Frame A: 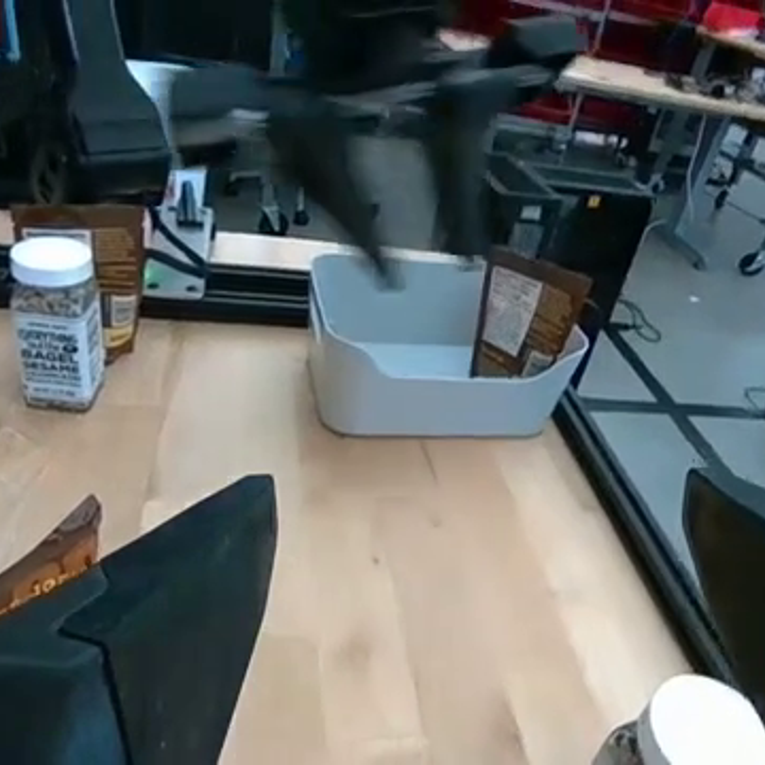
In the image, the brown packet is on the right.
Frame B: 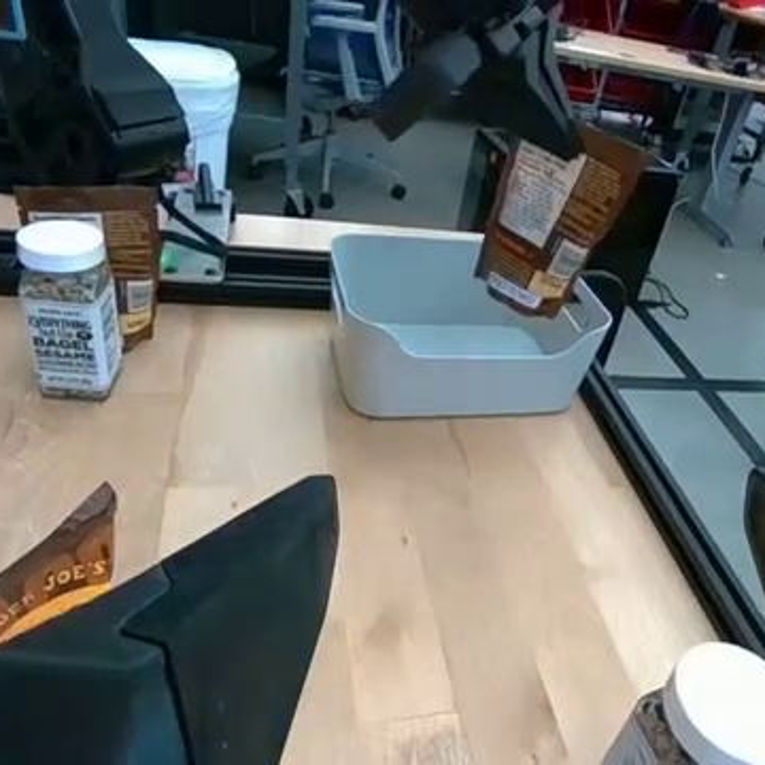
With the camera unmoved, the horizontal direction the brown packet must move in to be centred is left.
